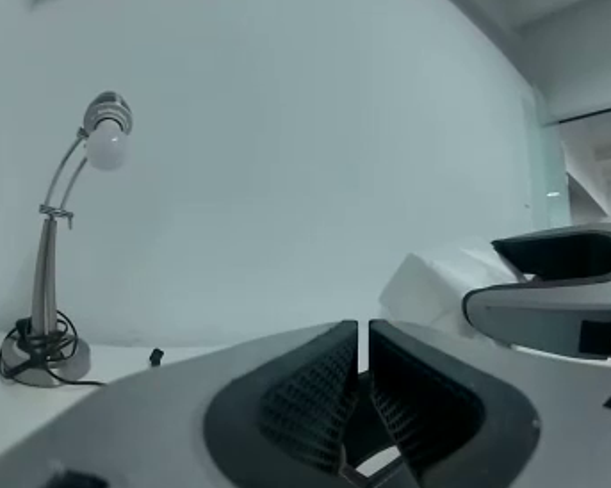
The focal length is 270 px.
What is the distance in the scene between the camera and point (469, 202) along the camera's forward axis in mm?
998

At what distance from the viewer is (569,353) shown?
0.300 feet

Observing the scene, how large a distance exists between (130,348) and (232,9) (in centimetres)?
82.7

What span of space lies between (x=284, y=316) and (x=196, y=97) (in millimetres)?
554

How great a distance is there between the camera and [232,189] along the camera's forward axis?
1.990 feet

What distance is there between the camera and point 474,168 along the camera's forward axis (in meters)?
1.019

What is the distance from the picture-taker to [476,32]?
3.559 ft

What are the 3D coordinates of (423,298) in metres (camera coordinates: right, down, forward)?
(0.071, 0.036, 0.157)

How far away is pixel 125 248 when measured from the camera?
0.524 meters

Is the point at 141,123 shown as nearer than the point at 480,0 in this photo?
Yes

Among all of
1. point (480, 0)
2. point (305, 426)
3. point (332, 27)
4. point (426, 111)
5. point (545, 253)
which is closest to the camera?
point (305, 426)

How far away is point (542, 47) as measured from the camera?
5.087 feet

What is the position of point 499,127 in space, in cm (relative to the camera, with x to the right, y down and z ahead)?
(106.8, -62.4, 114.4)

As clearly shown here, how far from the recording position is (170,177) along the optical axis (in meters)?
0.551

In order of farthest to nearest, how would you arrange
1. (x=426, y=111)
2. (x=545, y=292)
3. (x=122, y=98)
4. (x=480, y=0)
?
1. (x=480, y=0)
2. (x=426, y=111)
3. (x=122, y=98)
4. (x=545, y=292)

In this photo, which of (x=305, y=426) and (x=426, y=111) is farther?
(x=426, y=111)

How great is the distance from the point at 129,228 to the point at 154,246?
0.062 meters

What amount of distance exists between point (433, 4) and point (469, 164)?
0.876 metres

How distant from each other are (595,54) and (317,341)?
10.706ft

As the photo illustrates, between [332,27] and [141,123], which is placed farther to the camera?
[332,27]

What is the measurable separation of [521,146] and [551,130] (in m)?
0.795

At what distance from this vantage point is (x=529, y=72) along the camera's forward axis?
1.713m

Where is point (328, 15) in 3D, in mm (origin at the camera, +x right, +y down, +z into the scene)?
(44, -729, 673)
